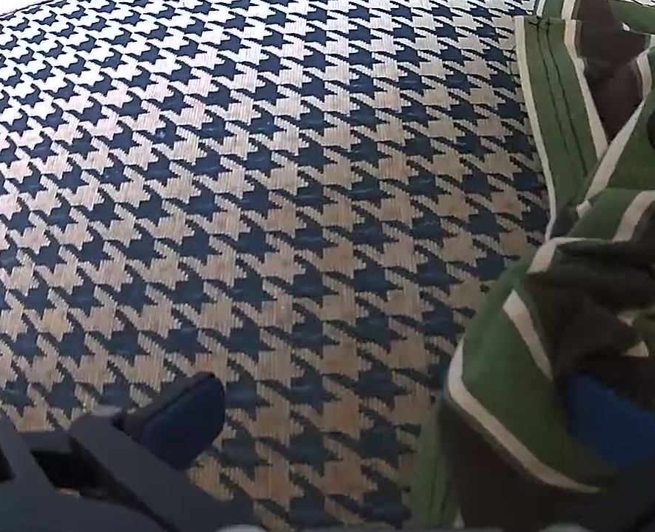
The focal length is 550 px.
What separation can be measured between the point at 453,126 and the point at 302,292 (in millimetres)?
109

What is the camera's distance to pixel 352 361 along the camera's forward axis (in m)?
0.191

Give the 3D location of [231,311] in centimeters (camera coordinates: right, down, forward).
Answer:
(-3.6, 1.7, 20.4)

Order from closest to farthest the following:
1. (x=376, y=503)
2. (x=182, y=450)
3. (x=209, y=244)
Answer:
(x=182, y=450) → (x=376, y=503) → (x=209, y=244)

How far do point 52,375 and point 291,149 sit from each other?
14.2cm

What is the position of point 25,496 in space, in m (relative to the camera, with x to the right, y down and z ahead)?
(-0.045, 0.033, 0.066)

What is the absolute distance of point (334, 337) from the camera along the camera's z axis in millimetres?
196

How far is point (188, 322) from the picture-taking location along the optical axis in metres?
0.203

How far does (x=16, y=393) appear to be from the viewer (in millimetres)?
190

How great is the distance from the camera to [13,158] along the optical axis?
10.04 inches

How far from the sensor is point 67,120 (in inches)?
10.47

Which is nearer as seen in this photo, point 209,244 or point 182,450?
point 182,450

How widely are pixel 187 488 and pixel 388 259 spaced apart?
0.489 feet

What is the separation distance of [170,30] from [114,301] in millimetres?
178

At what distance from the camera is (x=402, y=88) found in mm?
261

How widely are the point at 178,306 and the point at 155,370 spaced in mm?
27

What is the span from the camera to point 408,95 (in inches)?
10.18

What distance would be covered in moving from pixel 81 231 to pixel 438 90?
0.184 meters

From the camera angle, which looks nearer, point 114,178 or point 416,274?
point 416,274

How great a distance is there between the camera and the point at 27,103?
0.909 feet

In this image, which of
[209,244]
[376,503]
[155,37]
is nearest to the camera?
[376,503]

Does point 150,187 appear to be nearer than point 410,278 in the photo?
No

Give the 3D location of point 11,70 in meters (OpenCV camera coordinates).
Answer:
(-0.210, -0.123, 0.298)
